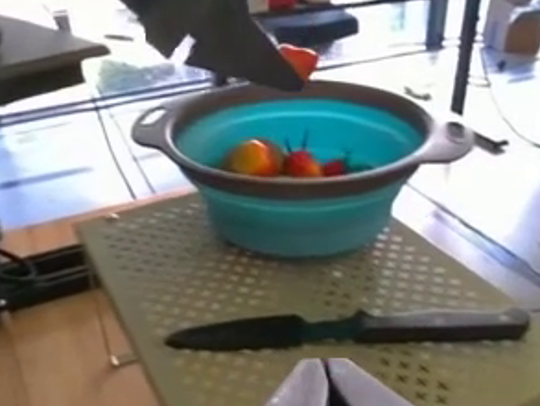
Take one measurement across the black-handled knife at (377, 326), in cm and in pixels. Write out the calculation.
Physical size ≈ 21.4 cm
Opposite edges: (170, 335), (529, 321)
Apparent size = √((529 - 170)² + (335 - 321)²) = 359 px
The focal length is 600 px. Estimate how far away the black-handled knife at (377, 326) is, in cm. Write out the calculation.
Distance from the camera = focal length × physical size / apparent size = 600 × 21.4 / 359 = 35.8 cm
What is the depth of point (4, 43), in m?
0.990
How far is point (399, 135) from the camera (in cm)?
46.5
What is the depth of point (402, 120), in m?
0.463
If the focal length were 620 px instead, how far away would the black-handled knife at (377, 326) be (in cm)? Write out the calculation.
Distance from the camera = focal length × physical size / apparent size = 620 × 21.4 / 359 = 37.0 cm
